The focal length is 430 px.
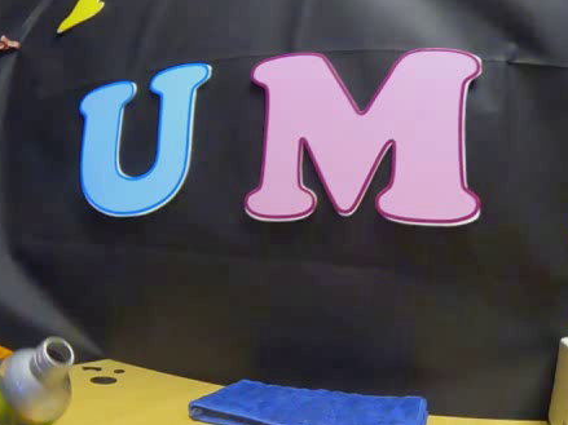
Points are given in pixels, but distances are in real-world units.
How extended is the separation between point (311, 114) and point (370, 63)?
0.129 metres

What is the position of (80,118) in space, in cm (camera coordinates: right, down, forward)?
(-47.9, -26.4, 86.8)

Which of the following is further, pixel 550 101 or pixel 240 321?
pixel 240 321

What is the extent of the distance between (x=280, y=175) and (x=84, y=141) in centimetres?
50.3

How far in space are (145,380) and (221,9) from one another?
2.721ft

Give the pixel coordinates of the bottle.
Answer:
(27,393)

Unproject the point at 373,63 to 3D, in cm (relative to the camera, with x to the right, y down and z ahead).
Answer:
(12.4, -26.7, 60.2)

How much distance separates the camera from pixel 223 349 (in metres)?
0.679

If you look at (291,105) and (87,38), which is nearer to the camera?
(291,105)

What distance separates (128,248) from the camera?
0.768 metres

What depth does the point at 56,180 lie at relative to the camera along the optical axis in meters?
0.880

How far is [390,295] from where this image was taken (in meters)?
0.568

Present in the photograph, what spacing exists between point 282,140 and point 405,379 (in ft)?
1.504

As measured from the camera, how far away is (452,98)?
540 millimetres

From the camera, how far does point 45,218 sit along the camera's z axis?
34.90 inches

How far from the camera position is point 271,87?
66.5 centimetres

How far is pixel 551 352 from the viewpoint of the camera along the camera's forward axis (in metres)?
0.461

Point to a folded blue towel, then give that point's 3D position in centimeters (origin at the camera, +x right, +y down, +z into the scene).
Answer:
(308, 415), at (2.3, 31.0, 50.3)
